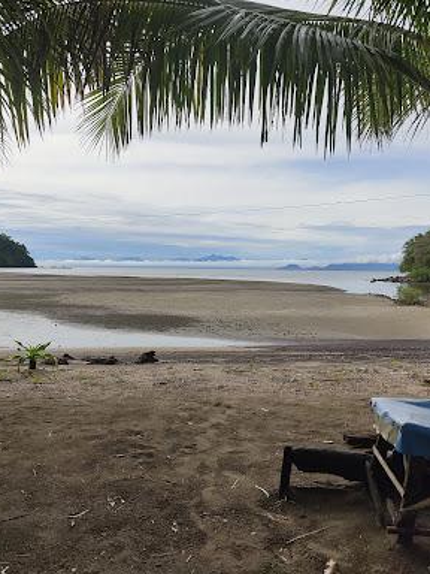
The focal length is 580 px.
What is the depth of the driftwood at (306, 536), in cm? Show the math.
Edge pixels: (283, 543), (329, 527)
Actual span ~ 30.8 cm
Span in the image = sqrt((329 - 283)**2 + (543 - 527)**2) = 49 px
Distance = focal length * actual span / span in the image = 580 * 30.8 / 49 = 364.6 cm
